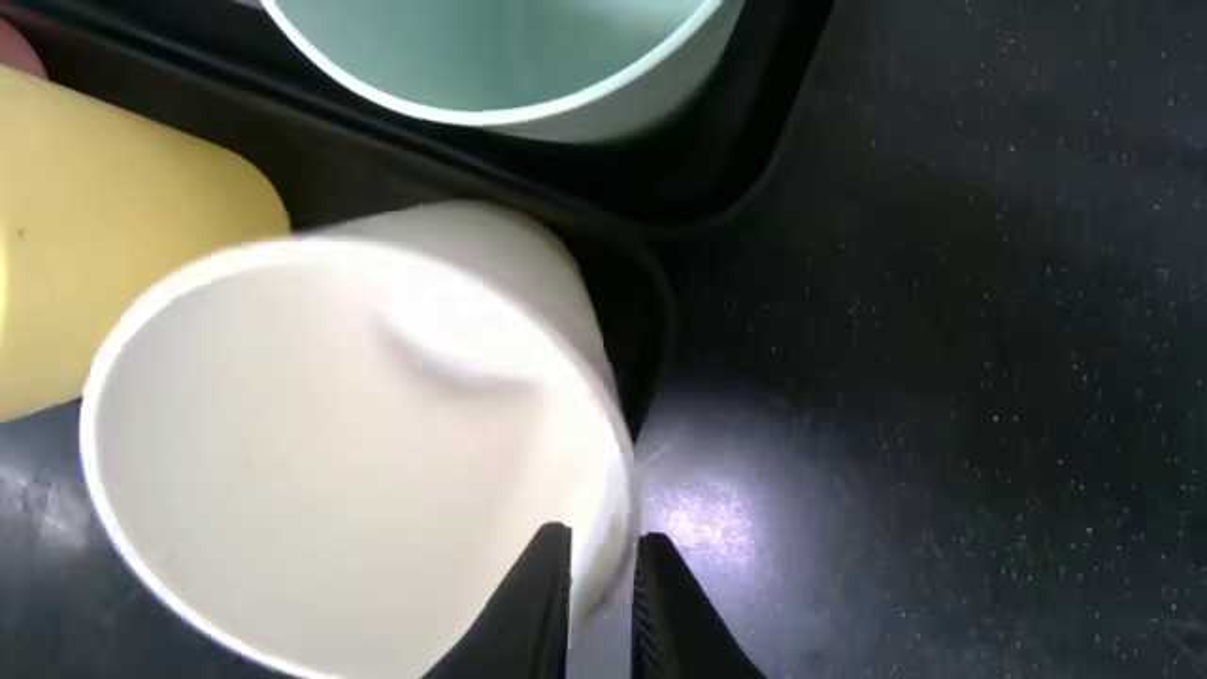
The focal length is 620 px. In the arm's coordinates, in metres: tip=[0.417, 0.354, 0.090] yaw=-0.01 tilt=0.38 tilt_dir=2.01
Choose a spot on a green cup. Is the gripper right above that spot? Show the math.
Green cup: at (493, 40)
Where the gripper would land: (650, 418)
Gap right in the picture ≈ -0.042 m
Gap up in the picture ≈ 0.098 m
Picture right, in the arm's axes = (cos(yaw), sin(yaw)) = (cos(-0.01), sin(-0.01)) = (1.000, -0.010)
Picture up, in the arm's axes = (-sin(yaw), cos(yaw)) = (0.010, 1.000)
Move = gap right · picture right + gap up · picture up = -0.042 · (1.000, -0.010) + 0.098 · (0.010, 1.000) = (-0.041, 0.098) m
Goal = tip + move = (0.417, 0.354) + (-0.041, 0.098) = (0.376, 0.452) m
Length of the move = √((-0.041)² + 0.098²) = 0.106 m
Lined up (within 0.02 m)? 0.106 ≥ 0.02, so no
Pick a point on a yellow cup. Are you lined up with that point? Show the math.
Yellow cup: at (114, 227)
Where the gripper would land: (650, 418)
Gap right in the picture ≈ -0.095 m
Gap up in the picture ≈ 0.048 m
Picture right, in the arm's axes = (cos(yaw), sin(yaw)) = (cos(-0.01), sin(-0.01)) = (1.000, -0.010)
Picture up, in the arm's axes = (-sin(yaw), cos(yaw)) = (0.010, 1.000)
Move = gap right · picture right + gap up · picture up = -0.095 · (1.000, -0.010) + 0.048 · (0.010, 1.000) = (-0.095, 0.049) m
Goal = tip + move = (0.417, 0.354) + (-0.095, 0.049) = (0.322, 0.403) m
Length of the move = √((-0.095)² + 0.049²) = 0.107 m
Lined up (within 0.02 m)? 0.107 ≥ 0.02, so no
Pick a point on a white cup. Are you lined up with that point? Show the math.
White cup: at (342, 434)
Where the gripper would land: (650, 418)
Gap right in the picture ≈ -0.057 m
Gap up in the picture ≈ 0.007 m, ignoring height (the point only appears below the landing spot because of the viewpoint)
Picture right, in the arm's axes = (cos(yaw), sin(yaw)) = (cos(-0.01), sin(-0.01)) = (1.000, -0.010)
Picture up, in the arm's axes = (-sin(yaw), cos(yaw)) = (0.010, 1.000)
Move = gap right · picture right + gap up · picture up = -0.057 · (1.000, -0.010) + 0.007 · (0.010, 1.000) = (-0.057, 0.008) m
Goal = tip + move = (0.417, 0.354) + (-0.057, 0.008) = (0.360, 0.362) m
Length of the move = √((-0.057)² + 0.008²) = 0.058 m
Lined up (within 0.02 m)? 0.058 ≥ 0.02, so no
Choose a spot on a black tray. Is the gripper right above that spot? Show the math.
Black tray: at (727, 180)
Where the gripper would land: (650, 418)
Gap right in the picture ≈ 0.017 m
Gap up in the picture ≈ 0.064 m
Picture right, in the arm's axes = (cos(yaw), sin(yaw)) = (cos(-0.01), sin(-0.01)) = (1.000, -0.010)
Picture up, in the arm's axes = (-sin(yaw), cos(yaw)) = (0.010, 1.000)
Move = gap right · picture right + gap up · picture up = 0.017 · (1.000, -0.010) + 0.064 · (0.010, 1.000) = (0.018, 0.064) m
Goal = tip + move = (0.417, 0.354) + (0.018, 0.064) = (0.435, 0.418) m
Length of the move = √(0.018² + 0.064²) = 0.066 m
Lined up (within 0.02 m)? 0.066 ≥ 0.02, so no
